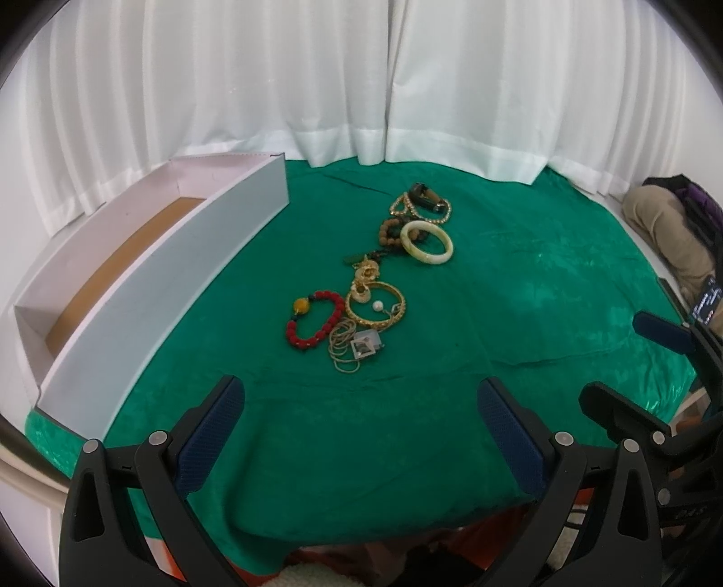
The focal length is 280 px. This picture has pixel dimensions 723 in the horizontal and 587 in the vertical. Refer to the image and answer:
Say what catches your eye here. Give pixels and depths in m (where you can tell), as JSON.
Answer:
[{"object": "long white box", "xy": [149, 280], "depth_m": 0.236}, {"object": "gold chain", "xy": [438, 221]}, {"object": "gold bangle", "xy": [375, 304]}, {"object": "cream bangle", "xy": [426, 242]}, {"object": "small tag", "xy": [357, 346], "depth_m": 0.266}, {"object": "round table", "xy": [542, 294], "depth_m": 0.324}]

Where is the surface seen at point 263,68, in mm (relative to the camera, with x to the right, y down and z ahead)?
(-212, -520, 439)

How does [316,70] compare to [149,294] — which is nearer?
[149,294]

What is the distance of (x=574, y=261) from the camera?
37.7 cm

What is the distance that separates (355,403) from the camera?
9.09 inches

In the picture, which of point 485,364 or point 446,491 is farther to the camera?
point 485,364

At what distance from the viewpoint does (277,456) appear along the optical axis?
0.198 m

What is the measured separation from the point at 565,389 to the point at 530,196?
49.9 centimetres

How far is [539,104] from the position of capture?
459 mm

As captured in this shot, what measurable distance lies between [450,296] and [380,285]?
0.085 m

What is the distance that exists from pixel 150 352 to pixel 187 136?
0.593 metres

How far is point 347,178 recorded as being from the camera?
1.780 ft

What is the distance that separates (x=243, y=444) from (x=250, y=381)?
6.1 centimetres

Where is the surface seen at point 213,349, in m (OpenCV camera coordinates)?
(-0.152, 0.053, 0.265)

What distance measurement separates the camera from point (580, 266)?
0.370m

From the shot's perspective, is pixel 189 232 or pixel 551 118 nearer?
pixel 189 232

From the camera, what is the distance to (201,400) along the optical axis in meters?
0.225

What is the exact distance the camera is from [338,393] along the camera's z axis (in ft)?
0.782
